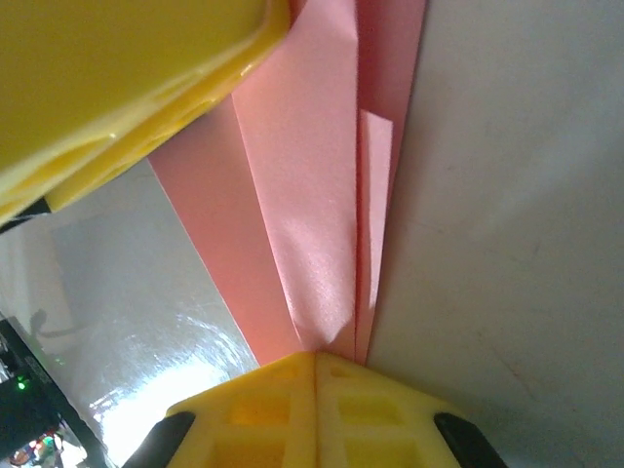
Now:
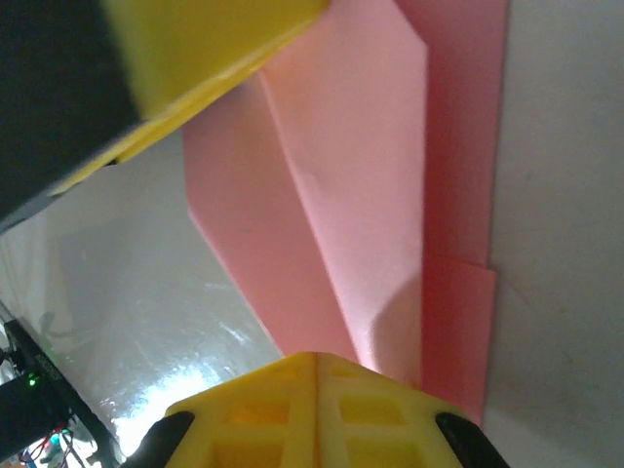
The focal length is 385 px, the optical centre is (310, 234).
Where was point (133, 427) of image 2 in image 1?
[122, 429]
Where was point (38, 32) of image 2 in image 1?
out of view
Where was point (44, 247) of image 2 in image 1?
[29, 247]
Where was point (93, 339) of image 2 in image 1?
[80, 342]
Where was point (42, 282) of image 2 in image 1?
[30, 281]
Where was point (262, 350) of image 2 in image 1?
hidden
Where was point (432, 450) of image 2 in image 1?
on the gripper
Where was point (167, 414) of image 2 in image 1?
on the gripper
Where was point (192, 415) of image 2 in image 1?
on the gripper
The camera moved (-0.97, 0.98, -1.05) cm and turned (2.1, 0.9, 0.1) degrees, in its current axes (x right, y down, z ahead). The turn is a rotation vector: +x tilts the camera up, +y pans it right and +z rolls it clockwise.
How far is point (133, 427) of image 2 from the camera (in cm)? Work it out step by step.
Same point in image 1: (122, 429)
Lens distortion: small
Corrected for the turn = (122, 429) rotated by (-2.1, -0.9, -0.1) degrees = (111, 449)
Parallax in x = 111 - 133 = -22 px
Pixels from centre = 111 - 310 = -199 px
Depth = (focal length × move right - pixels from centre × move ahead) / parallax = (385 × (-0.97) - (-199) × (-1.05)) / (-22) = (-373.45 - 208.95) / (-22) = -582.4 / (-22) = 26.5 cm
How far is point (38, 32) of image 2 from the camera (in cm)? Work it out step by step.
Same point in image 1: out of view, so can't triangulate
Estimated depth ≈ 4.5 cm
